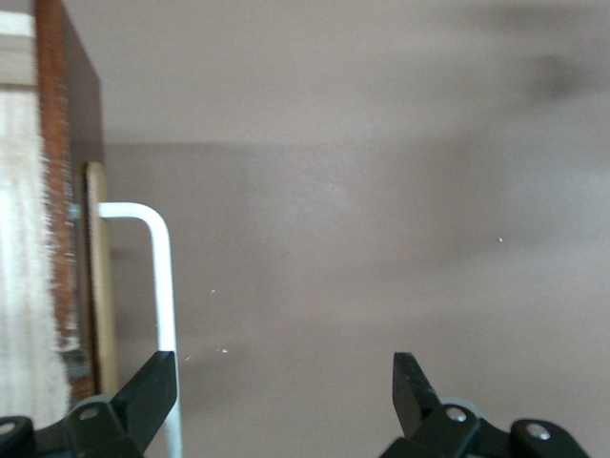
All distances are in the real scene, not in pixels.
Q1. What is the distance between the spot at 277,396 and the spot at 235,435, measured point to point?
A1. approximately 5.0 centimetres

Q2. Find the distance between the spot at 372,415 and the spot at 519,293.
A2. approximately 21.5 centimetres

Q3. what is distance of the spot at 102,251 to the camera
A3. approximately 16.4 centimetres

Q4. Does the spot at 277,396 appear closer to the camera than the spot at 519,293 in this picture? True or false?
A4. true

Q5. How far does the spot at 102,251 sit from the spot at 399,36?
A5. approximately 36.5 centimetres

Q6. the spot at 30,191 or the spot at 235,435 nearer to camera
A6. the spot at 30,191

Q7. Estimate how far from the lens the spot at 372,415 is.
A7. approximately 36.7 centimetres

